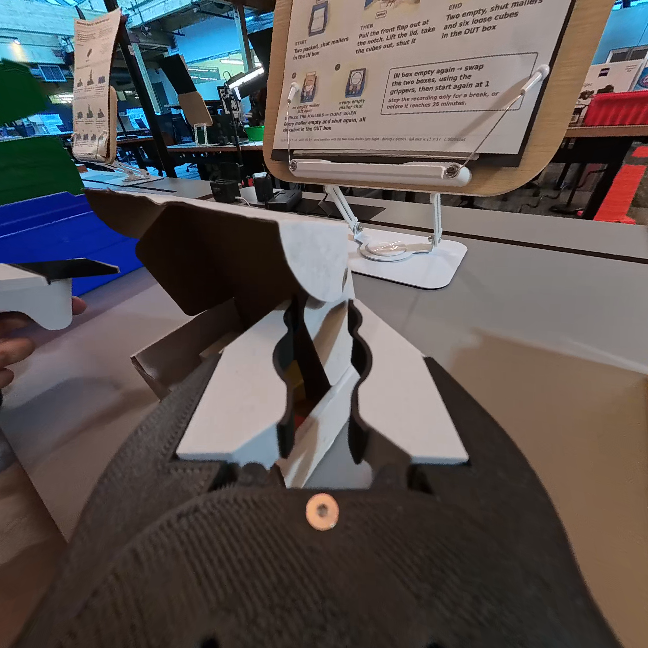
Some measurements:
the spot at pixel <80, 487>-the spot at pixel <60, 411> closer to camera = the spot at pixel <80, 487>
the spot at pixel <80, 525> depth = 0.05 m
farther-by the spot at pixel <330, 94> vs the spot at pixel <466, 73> = 0.07 m
the spot at pixel <624, 599> compared to the spot at pixel <645, 446>, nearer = the spot at pixel <624, 599>
